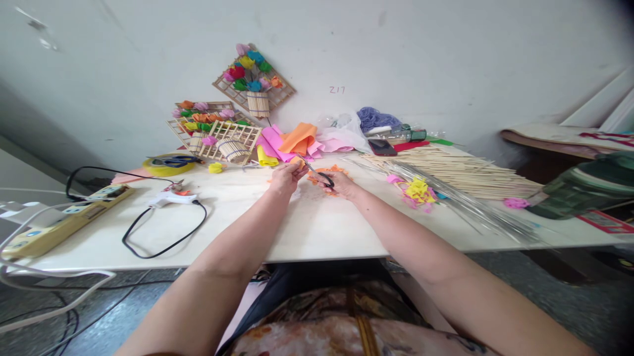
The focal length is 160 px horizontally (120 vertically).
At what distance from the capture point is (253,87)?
0.554m

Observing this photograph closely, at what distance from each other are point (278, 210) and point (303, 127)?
49.1cm

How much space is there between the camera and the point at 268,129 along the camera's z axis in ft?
2.192

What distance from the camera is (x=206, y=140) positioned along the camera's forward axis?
529 millimetres

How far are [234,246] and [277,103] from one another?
694mm

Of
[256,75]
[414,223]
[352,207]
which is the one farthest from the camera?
[256,75]

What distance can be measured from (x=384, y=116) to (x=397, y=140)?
0.142 metres

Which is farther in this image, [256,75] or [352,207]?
[256,75]

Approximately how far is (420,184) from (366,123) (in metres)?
0.455

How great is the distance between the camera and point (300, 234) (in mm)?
297

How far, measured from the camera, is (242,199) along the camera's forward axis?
0.387 metres

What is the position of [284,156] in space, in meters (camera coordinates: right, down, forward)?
(-0.098, -0.096, 0.558)

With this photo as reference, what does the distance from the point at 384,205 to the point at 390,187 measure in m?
0.159

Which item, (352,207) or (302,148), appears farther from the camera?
(302,148)

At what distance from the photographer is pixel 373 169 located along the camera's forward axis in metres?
0.505

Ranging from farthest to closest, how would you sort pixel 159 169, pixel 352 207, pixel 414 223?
1. pixel 159 169
2. pixel 352 207
3. pixel 414 223

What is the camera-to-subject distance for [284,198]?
329mm

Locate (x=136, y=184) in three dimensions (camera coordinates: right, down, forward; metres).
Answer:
(-0.521, 0.033, 0.460)

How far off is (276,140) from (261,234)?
1.587 ft

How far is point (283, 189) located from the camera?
0.337m

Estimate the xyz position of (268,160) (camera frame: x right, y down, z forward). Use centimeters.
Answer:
(-14.2, -7.0, 51.6)

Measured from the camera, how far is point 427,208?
34.8 cm

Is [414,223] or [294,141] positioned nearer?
[414,223]
